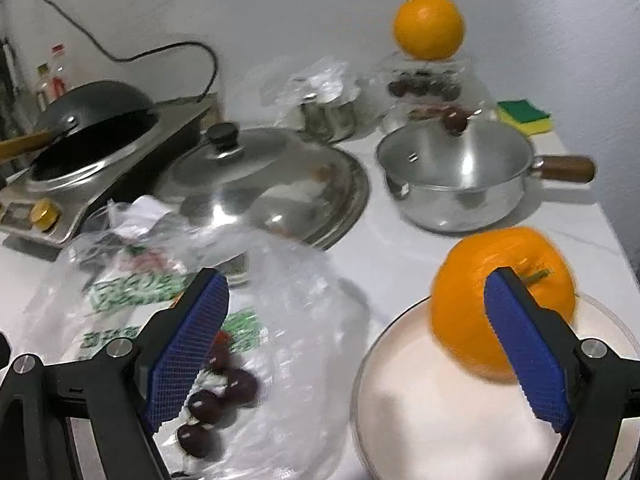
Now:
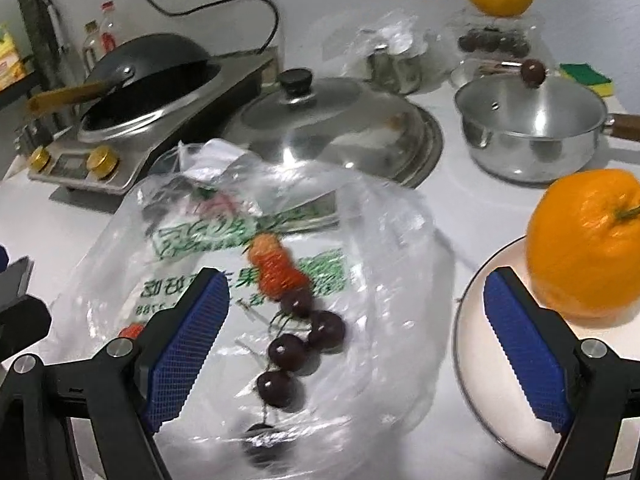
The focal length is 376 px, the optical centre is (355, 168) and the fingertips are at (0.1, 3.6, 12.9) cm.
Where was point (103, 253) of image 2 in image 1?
[41, 308]
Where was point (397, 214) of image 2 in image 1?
[302, 277]
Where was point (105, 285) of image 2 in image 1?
[45, 338]
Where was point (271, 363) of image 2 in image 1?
[191, 416]
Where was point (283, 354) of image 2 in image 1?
[200, 408]
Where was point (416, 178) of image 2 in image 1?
[340, 230]
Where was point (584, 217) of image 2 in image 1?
[480, 283]
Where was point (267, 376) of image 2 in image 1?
[185, 429]
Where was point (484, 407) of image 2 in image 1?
[377, 463]
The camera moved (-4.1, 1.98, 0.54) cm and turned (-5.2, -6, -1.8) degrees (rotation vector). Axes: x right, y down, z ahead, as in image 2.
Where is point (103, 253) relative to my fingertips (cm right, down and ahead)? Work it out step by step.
Match in image 1: (41, 308)
Lens distortion: too large to triangulate
Depth by eye ≈ 24.3 cm
Right of the camera ≈ -20.0 cm
Down from the camera ≈ 6.8 cm
Offset = (right, down, depth) - fingertips = (-20.0, 6.8, 24.3) - (0.1, 3.6, 12.9) = (-20.1, 3.2, 11.4) cm
Between the fingers? no
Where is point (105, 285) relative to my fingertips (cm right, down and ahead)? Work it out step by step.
Match in image 1: (45, 338)
Lens distortion: too large to triangulate
Depth by eye ≈ 23.6 cm
Right of the camera ≈ -19.7 cm
Down from the camera ≈ 9.2 cm
Offset = (right, down, depth) - fingertips = (-19.7, 9.2, 23.6) - (0.1, 3.6, 12.9) = (-19.8, 5.6, 10.7) cm
Between the fingers? no
